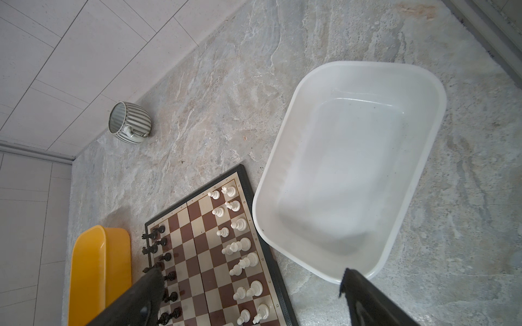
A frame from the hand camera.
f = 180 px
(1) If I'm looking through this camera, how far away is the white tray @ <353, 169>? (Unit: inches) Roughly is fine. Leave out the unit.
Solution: 11
